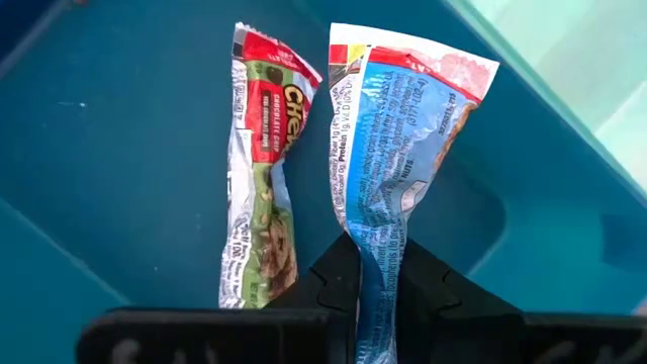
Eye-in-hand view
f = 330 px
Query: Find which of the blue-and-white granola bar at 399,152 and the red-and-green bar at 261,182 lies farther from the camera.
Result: the red-and-green bar
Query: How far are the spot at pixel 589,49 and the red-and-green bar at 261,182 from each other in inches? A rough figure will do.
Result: 7 in
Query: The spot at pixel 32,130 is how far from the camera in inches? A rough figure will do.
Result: 6 in
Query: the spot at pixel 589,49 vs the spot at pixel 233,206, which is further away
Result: the spot at pixel 589,49
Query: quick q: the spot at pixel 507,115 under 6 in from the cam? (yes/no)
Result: yes
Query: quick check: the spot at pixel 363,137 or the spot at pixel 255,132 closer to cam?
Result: the spot at pixel 363,137
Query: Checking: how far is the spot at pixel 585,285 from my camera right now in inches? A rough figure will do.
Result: 5 in
